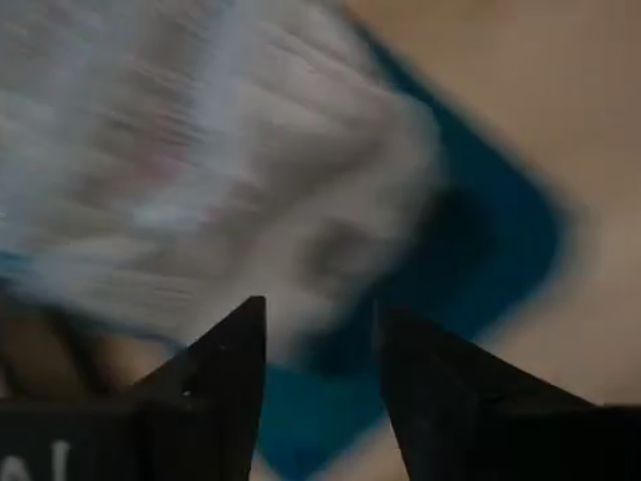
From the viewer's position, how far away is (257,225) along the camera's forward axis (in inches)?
8.36

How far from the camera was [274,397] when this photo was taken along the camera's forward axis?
0.214 m

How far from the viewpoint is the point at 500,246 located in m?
0.183

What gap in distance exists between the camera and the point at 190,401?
0.056 metres

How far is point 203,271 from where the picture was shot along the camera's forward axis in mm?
222

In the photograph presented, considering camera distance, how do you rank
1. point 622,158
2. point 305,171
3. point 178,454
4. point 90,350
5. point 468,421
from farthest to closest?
point 90,350 > point 305,171 > point 622,158 > point 468,421 > point 178,454

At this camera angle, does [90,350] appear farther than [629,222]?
Yes

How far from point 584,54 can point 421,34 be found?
6.2 cm

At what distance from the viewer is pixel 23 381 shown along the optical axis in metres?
0.260

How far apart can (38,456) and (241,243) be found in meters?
0.184

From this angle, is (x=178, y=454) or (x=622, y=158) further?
(x=622, y=158)

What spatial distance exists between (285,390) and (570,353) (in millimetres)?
125

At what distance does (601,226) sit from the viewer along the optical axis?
17.3cm

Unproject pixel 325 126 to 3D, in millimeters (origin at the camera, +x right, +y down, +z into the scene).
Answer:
(2, -53, 201)

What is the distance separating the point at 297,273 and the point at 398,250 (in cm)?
4.9

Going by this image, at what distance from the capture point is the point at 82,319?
0.810 ft

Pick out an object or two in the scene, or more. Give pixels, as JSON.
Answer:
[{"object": "blue-and-white packets", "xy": [151, 174]}]

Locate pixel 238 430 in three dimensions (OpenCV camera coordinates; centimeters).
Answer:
(-1.3, 3.1, 6.9)
